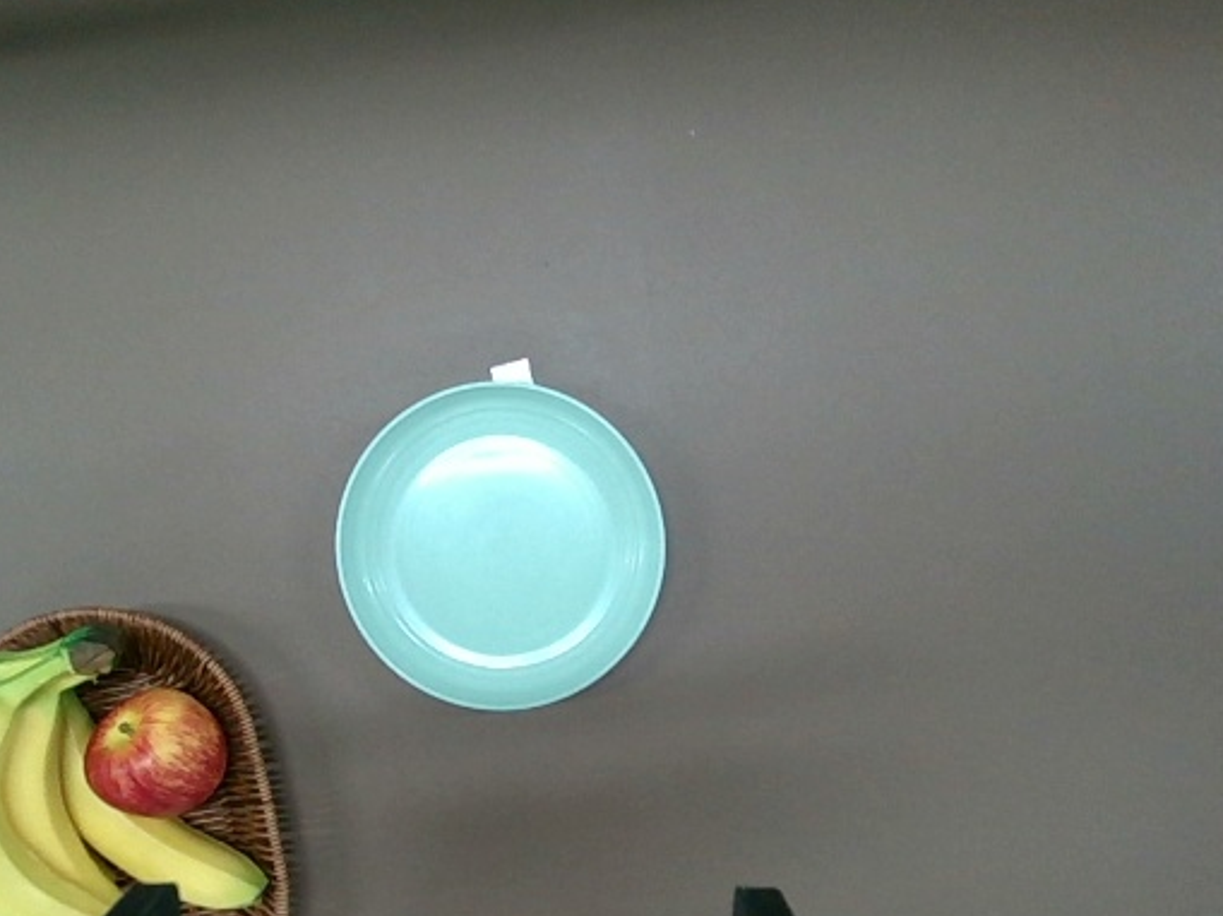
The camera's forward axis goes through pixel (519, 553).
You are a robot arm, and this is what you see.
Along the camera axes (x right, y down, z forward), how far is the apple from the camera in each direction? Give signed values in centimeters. [-20.7, 11.7, 53.0]
